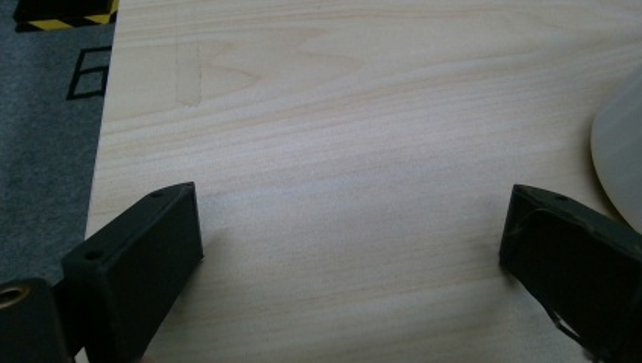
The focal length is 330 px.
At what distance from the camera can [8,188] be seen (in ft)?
2.54

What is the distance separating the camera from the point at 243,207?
107 mm

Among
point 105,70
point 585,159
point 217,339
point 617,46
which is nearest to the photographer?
point 217,339

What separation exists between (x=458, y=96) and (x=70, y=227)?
0.87m

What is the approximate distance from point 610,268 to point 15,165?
1.09 m

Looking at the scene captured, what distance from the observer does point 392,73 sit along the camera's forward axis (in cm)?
13.1

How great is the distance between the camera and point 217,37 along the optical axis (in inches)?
5.58

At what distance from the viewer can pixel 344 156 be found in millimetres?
115

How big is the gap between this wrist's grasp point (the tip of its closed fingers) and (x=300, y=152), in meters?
0.03

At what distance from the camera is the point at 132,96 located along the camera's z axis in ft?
0.42

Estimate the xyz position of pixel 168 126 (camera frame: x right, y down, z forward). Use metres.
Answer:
(-0.056, -0.021, 0.121)

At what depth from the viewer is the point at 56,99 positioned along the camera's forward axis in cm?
89.3

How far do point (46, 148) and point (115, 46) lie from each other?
2.982 feet

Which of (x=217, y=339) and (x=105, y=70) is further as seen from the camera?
(x=105, y=70)

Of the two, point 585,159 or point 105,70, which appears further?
point 105,70

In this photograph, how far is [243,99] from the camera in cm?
12.6

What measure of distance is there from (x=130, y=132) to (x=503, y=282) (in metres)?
0.14

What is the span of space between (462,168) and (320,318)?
6.8 cm

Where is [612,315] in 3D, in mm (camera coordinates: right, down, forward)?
(54, 25, 60)

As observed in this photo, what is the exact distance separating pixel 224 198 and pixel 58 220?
0.85 meters

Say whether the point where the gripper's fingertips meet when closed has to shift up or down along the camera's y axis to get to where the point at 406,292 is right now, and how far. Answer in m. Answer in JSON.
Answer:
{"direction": "down", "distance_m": 0.025}

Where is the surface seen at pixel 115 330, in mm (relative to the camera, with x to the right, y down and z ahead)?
(-39, 28, 61)

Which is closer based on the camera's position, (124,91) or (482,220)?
(482,220)

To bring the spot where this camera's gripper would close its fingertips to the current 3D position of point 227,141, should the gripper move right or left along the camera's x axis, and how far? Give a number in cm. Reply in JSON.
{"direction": "left", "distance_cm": 4.3}

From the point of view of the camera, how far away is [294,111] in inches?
4.86

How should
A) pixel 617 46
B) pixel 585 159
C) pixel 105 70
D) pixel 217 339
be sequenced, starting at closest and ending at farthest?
pixel 217 339 < pixel 585 159 < pixel 617 46 < pixel 105 70

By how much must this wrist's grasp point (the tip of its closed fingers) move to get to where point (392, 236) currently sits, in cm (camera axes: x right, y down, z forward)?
(1.3, 1.0, -1.1)
